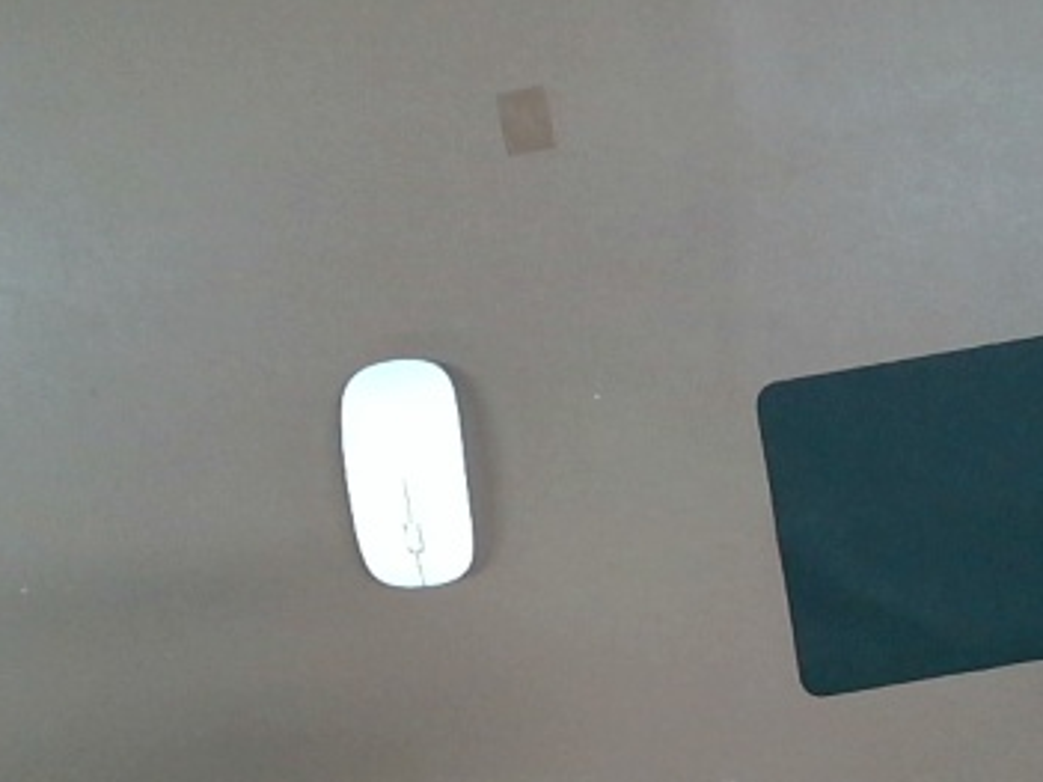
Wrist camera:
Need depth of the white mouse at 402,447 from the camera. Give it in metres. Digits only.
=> 0.564
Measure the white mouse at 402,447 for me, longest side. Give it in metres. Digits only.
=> 0.113
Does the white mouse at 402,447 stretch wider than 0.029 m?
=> Yes.
